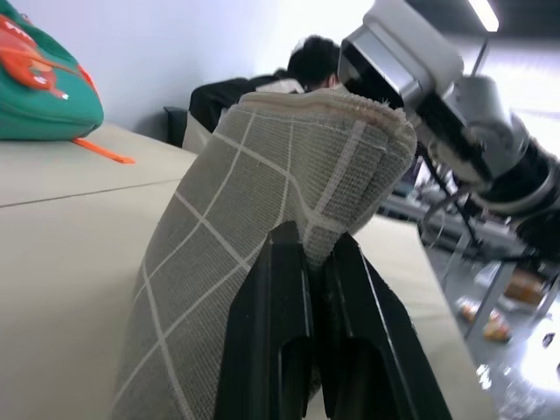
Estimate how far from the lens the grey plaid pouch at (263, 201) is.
Approximately 126 mm
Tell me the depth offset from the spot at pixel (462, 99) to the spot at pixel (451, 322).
Approximately 79 mm
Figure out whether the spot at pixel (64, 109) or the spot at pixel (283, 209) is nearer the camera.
The spot at pixel (283, 209)
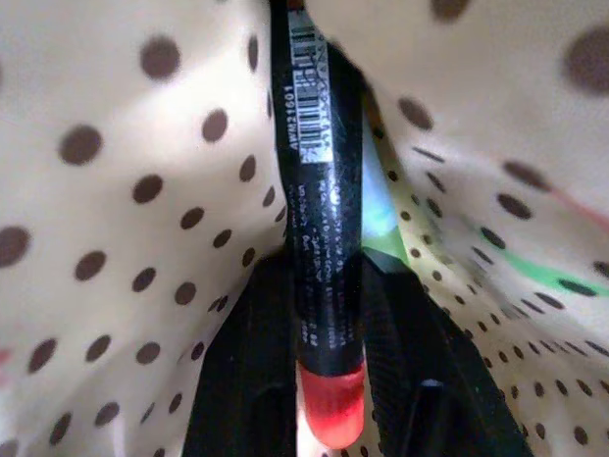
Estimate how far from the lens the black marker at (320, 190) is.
Approximately 84 mm
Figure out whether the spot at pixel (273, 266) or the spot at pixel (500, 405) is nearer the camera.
The spot at pixel (500, 405)
